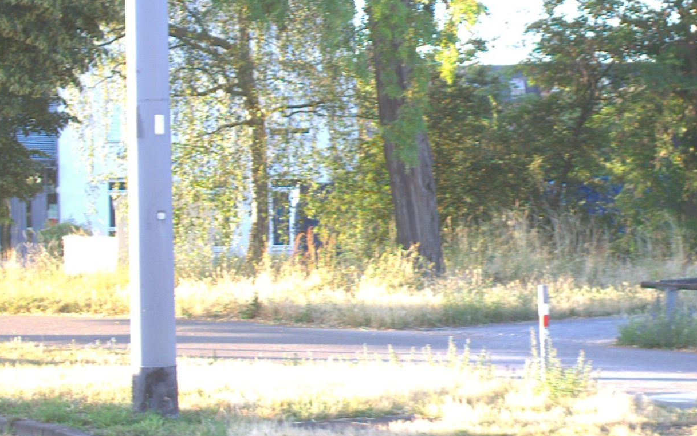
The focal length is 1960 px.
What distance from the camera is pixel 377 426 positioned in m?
14.3

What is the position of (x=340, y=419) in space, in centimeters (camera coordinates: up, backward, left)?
(-153, -1495, 6)

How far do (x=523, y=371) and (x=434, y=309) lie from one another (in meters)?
6.03

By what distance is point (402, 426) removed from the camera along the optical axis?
46.3 feet

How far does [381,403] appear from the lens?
603 inches

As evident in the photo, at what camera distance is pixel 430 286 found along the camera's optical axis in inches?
1067

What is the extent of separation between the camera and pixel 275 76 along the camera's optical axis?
3573cm

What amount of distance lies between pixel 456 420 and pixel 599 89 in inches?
941

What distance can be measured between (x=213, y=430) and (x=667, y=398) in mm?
4201

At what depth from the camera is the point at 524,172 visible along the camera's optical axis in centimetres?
3837

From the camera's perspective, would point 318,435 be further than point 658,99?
No

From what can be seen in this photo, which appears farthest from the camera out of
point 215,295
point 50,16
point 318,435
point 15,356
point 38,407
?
point 215,295

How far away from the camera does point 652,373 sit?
18.4 m

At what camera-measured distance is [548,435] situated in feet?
45.3

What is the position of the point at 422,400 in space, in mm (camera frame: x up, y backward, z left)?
(-1440, -15538, -589)

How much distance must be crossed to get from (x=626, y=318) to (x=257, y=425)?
40.8ft

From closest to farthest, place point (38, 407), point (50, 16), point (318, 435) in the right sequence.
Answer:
1. point (318, 435)
2. point (38, 407)
3. point (50, 16)

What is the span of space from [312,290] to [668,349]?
773cm

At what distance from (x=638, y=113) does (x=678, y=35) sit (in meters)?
2.48

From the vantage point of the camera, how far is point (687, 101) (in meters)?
39.2

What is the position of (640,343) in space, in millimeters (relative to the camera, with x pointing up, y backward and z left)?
(-1383, -21724, -3241)

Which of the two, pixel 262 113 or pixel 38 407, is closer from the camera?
pixel 38 407

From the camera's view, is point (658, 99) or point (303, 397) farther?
point (658, 99)
